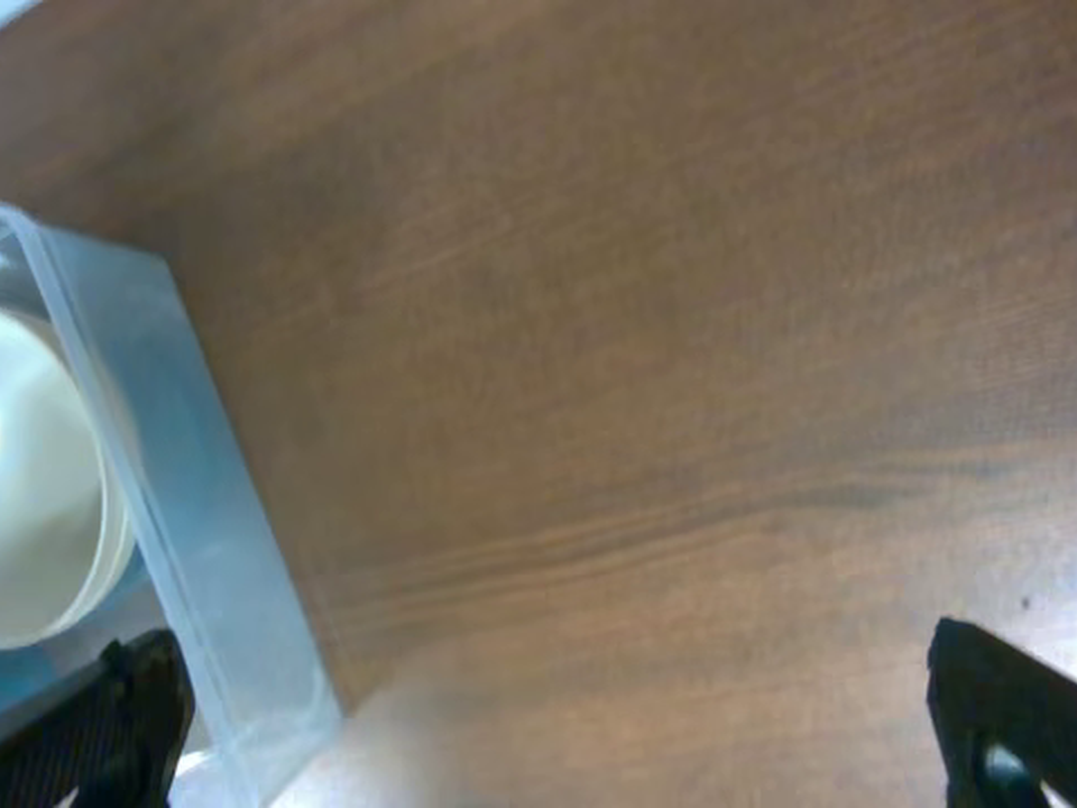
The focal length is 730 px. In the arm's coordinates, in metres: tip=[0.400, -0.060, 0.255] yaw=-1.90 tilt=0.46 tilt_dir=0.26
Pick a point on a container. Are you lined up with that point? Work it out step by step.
Container: at (203, 584)
Where the gripper would land: (688, 450)
Error right in the image ≈ -0.219 m
Error up in the image ≈ -0.063 m
Image right, in the arm's axes = (cos(yaw), sin(yaw)) = (cos(-1.90), sin(-1.90)) = (-0.323, -0.946)
Image up, in the arm's axes = (-sin(yaw), cos(yaw)) = (0.946, -0.323)
Move = error right × image right + error up × image up = -0.219 × (-0.323, -0.946) + (-0.063) × (0.946, -0.323) = (0.011, 0.228) m
Goal = tip + move = (0.400, -0.060) + (0.011, 0.228) = (0.411, 0.168) m
Length of the move = √(0.011² + 0.228²) = 0.228 m
Lined up (within 0.02 m)? 0.228 ≥ 0.02, so no
